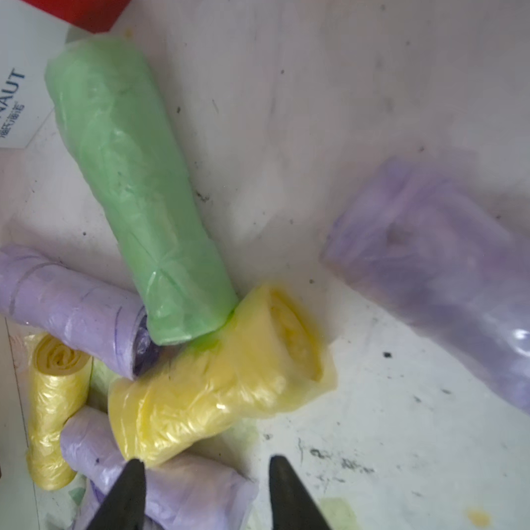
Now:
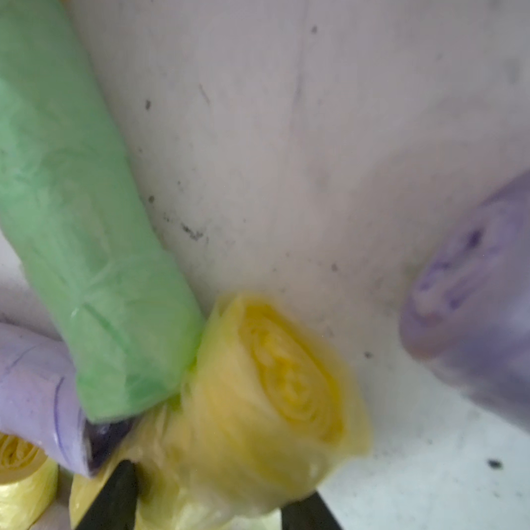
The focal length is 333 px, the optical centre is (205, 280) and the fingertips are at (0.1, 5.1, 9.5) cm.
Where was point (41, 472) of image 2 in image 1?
[80, 374]
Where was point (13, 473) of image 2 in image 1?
[61, 371]
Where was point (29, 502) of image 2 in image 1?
[70, 396]
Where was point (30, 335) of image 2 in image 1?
[91, 279]
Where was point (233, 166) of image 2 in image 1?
[231, 152]
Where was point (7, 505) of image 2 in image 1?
[56, 394]
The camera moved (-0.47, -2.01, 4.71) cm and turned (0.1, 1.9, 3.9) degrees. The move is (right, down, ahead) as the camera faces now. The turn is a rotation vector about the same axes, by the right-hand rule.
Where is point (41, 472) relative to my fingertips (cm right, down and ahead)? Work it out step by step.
Match in image 1: (80, 374)
Lens distortion: small
With the camera's turn undone = (80, 374) rotated by (-0.1, -1.9, -3.9) degrees = (74, 385)
Shift in y = 385 - 472 = -87 px
Pixels from centre = 385 - 280 = 105 px
Depth = (focal length * move down - pixels from centre * move ahead) / shift = (333 * (-2.01) - 105 * 4.71) / (-87) = (-669.33 - 494.55) / (-87) = -1163.88 / (-87) = 13.4 cm
Right of the camera ≈ -6.6 cm
Down from the camera ≈ 7.3 cm
Offset = (right, down, depth) - fingertips = (-6.6, 7.3, 13.4) - (0.1, 5.1, 9.5) = (-6.7, 2.2, 3.9) cm
Would the fingertips close on that exact spot? no
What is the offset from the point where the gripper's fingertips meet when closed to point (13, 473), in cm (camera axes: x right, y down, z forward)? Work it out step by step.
Match in image 1: (61, 371)
Lens distortion: small
With the camera's turn undone = (61, 371) rotated by (-0.1, -1.9, -3.9) degrees = (54, 383)
Shift in y = 383 - 473 = -90 px
Pixels from centre = 383 - 280 = 103 px
Depth = (focal length * move down - pixels from centre * move ahead) / shift = (333 * (-2.01) - 103 * 4.71) / (-90) = (-669.33 - 485.13) / (-90) = -1154.46 / (-90) = 12.8 cm
Right of the camera ≈ -7.4 cm
Down from the camera ≈ 6.9 cm
Offset = (right, down, depth) - fingertips = (-7.4, 6.9, 12.8) - (0.1, 5.1, 9.5) = (-7.5, 1.8, 3.3) cm
Would the fingertips close on that exact spot? no
